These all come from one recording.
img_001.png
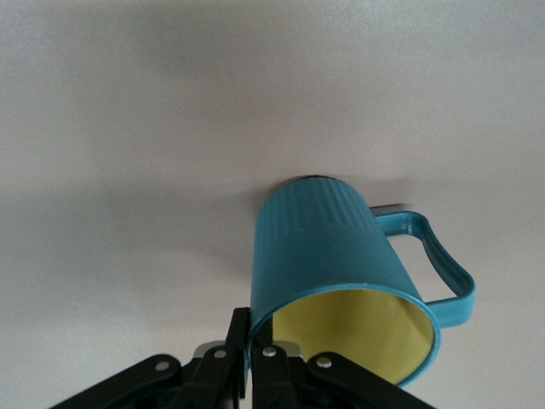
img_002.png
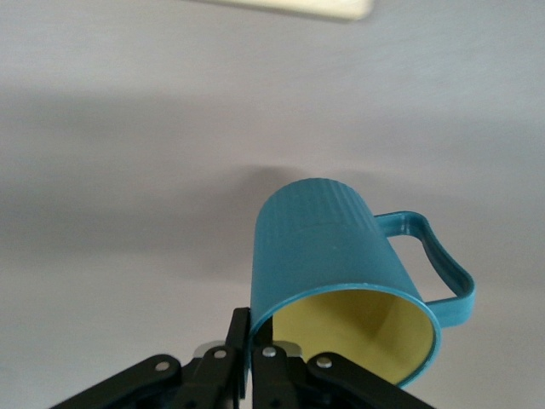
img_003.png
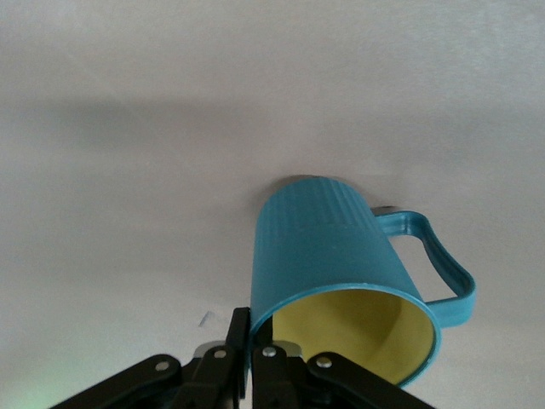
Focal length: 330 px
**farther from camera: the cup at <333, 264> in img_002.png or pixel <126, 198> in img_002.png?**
Pixel <126, 198> in img_002.png.

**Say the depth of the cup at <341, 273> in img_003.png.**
13 centimeters.

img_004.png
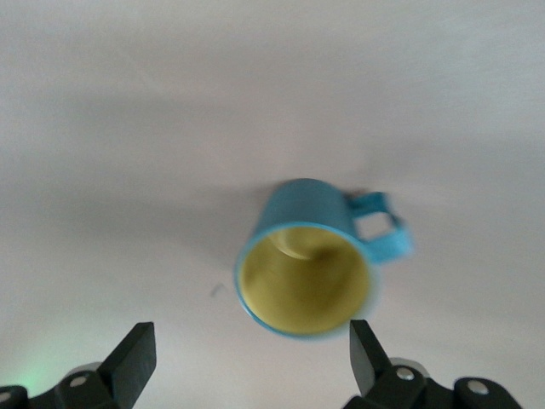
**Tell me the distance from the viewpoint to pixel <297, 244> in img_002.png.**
15 centimeters, roughly.

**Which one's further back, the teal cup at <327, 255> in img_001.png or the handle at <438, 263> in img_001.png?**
That would be the handle.

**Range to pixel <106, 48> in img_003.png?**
Around 20 centimeters.

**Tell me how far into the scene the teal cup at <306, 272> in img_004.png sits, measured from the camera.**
About 26 centimeters.

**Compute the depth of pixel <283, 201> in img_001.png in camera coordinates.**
That's 19 centimeters.

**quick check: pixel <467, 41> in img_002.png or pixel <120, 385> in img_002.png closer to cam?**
Going with pixel <120, 385> in img_002.png.

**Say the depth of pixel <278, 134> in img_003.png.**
20 centimeters, roughly.

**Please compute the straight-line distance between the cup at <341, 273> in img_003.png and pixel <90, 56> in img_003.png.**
Estimated: 19 centimeters.

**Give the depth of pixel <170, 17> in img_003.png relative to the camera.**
Approximately 19 centimeters.

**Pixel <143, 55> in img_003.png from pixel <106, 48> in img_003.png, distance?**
Around 2 centimeters.

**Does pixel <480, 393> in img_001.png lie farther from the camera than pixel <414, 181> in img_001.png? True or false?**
True

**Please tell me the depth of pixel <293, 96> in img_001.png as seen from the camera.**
Roughly 17 centimeters from the viewpoint.

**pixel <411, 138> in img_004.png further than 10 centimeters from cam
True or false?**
True

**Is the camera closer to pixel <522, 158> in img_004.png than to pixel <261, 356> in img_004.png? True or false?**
True

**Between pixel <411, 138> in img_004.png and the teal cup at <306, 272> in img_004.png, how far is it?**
approx 13 centimeters

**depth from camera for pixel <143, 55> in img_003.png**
20 centimeters or so.

